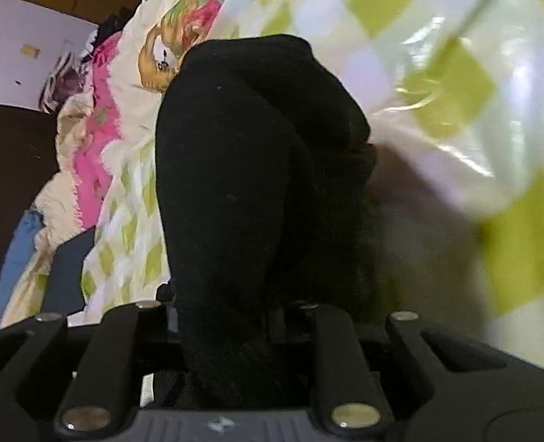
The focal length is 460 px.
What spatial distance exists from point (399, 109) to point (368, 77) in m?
0.045

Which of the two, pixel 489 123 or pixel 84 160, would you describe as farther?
pixel 84 160

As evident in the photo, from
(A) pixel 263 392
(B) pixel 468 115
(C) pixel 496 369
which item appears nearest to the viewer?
(C) pixel 496 369

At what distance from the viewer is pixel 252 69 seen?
0.137 metres

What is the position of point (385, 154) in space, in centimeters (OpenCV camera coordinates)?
(7.4, -4.2, 28.5)

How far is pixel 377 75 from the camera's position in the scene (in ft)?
0.984

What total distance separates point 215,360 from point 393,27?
276 mm

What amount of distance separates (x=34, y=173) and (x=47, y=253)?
50.7 centimetres

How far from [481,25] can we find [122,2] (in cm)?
240.2

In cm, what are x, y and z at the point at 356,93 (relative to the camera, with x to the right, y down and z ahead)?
(6.2, -9.1, 31.6)

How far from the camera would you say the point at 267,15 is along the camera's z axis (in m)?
0.478

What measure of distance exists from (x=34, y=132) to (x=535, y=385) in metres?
1.722

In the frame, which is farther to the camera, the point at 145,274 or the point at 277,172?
the point at 145,274

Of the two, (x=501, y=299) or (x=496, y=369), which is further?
(x=501, y=299)

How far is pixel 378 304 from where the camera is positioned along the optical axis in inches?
10.40

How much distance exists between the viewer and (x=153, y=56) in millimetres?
819

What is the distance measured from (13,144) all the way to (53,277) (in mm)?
730

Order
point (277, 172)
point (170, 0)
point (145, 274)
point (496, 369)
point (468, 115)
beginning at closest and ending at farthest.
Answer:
point (496, 369)
point (277, 172)
point (468, 115)
point (145, 274)
point (170, 0)

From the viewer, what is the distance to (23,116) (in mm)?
1502

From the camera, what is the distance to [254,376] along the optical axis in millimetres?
93

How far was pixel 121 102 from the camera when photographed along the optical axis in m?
1.038

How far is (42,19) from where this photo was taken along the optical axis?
6.725ft

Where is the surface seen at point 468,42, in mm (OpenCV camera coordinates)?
(118, -101, 236)
